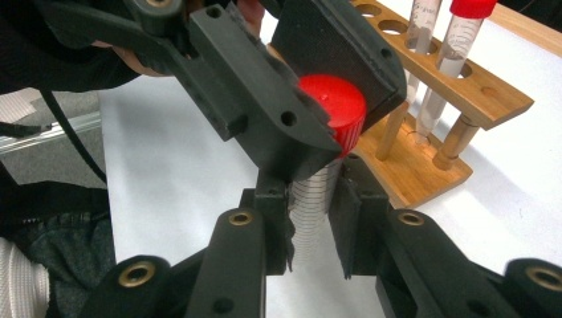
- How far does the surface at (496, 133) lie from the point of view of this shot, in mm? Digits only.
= 267
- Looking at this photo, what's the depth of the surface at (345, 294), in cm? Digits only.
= 18.5
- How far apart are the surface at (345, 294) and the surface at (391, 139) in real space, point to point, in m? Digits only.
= 0.113
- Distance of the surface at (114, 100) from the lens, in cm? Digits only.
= 30.4
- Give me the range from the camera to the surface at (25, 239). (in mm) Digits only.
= 272
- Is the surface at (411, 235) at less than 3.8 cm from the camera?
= No.
